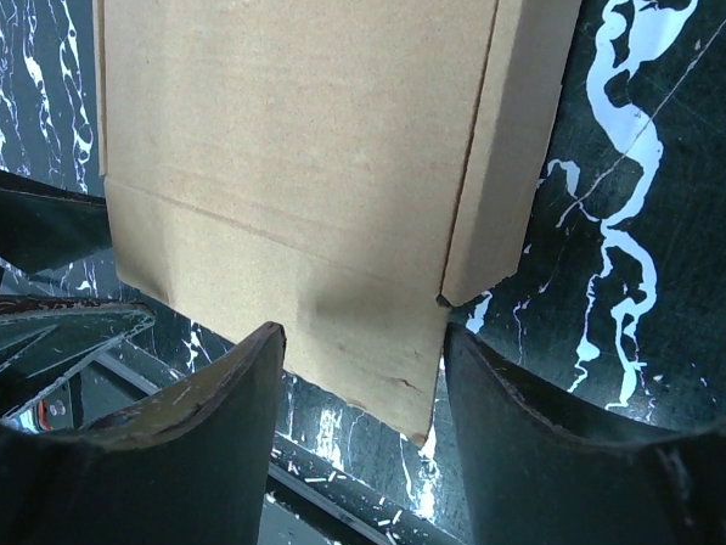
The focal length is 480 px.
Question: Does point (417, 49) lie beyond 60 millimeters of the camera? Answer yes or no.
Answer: yes

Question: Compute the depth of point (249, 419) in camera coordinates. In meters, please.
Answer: 0.106 meters

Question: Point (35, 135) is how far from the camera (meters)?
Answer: 0.361 meters

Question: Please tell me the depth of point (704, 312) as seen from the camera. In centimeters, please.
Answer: 13.6 centimeters

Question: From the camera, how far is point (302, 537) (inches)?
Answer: 10.3 inches

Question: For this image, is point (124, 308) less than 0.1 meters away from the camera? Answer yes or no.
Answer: no

